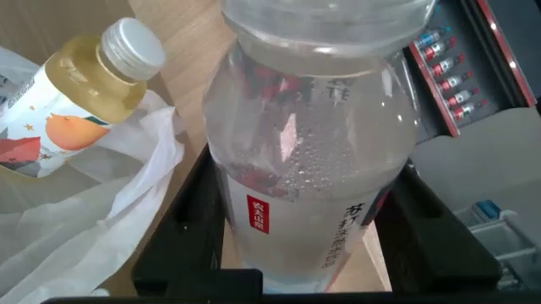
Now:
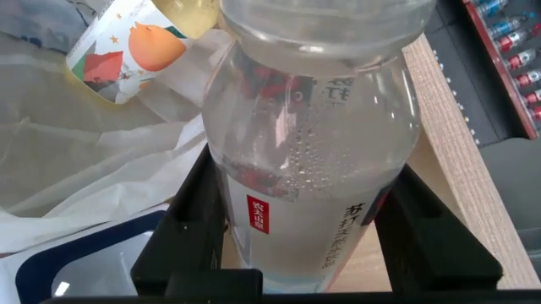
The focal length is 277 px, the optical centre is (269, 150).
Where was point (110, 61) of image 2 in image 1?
[26, 145]
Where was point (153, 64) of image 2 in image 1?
[75, 145]
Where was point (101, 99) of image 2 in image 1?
[20, 175]
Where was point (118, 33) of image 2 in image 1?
[33, 122]
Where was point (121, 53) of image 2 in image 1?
[38, 138]
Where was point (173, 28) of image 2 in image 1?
[93, 117]
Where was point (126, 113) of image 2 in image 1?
[52, 183]
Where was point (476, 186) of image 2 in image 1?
[373, 255]
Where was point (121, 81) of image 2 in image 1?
[41, 160]
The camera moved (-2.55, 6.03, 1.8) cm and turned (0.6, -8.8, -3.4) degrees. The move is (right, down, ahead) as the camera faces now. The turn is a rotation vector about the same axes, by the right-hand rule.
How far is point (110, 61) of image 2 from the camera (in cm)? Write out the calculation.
Match in image 1: (26, 145)
Lens distortion: small
Corrected for the turn = (26, 145) rotated by (-0.6, 8.8, 3.4) degrees = (93, 137)
Disparity in y = 137 - 61 = 76 px
Pixels from centre = 137 - 150 = -13 px
Depth = (focal length · move down - pixels from centre · move ahead) / disparity = (277 · 6.03 - (-13) · 1.8) / 76 = (1670.31 - (-23.4)) / 76 = 1693.71 / 76 = 22.3 cm
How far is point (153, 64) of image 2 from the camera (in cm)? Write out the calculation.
Match in image 1: (75, 145)
Lens distortion: small
Corrected for the turn = (75, 145) rotated by (-0.6, 8.8, 3.4) degrees = (133, 139)
Disparity in y = 139 - 64 = 75 px
Pixels from centre = 139 - 150 = -11 px
Depth = (focal length · move down - pixels from centre · move ahead) / disparity = (277 · 6.03 - (-11) · 1.8) / 75 = (1670.31 - (-19.8)) / 75 = 1690.11 / 75 = 22.5 cm
